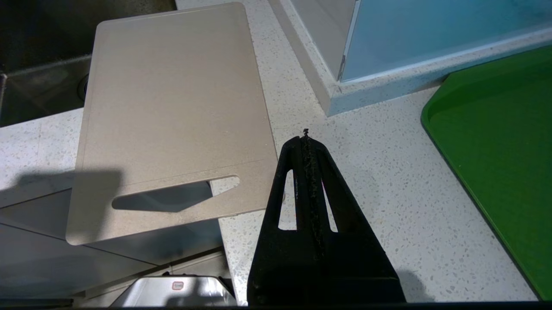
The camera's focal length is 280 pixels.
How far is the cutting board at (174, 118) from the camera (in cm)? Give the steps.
Real size ≈ 25.6 cm
Endpoints: (80, 135), (265, 102)
Apparent size = √((265 - 80)² + (135 - 102)²) = 188 px
Distance = focal length × real size / apparent size = 280 × 25.6 / 188 = 38.1 cm
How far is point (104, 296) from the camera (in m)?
1.073
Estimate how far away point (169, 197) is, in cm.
33.5
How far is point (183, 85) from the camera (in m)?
0.406
